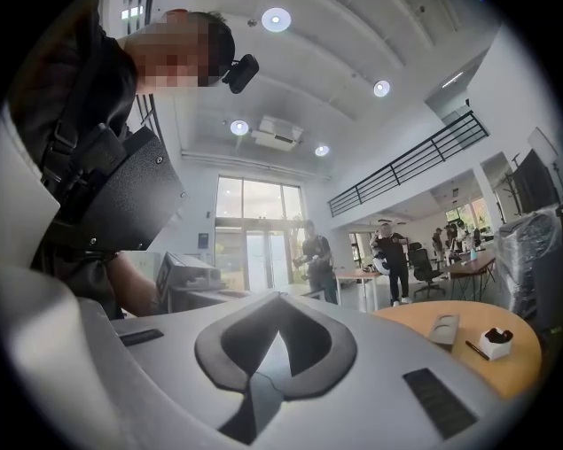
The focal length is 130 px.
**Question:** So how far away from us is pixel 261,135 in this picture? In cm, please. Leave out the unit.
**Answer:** 476.1

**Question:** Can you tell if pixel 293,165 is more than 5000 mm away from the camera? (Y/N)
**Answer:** Y

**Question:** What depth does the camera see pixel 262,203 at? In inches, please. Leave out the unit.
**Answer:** 248.0

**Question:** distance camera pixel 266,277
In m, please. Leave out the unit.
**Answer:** 5.451

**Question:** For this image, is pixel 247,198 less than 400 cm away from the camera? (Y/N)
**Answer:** N

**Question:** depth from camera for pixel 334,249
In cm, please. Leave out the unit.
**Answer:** 677.7

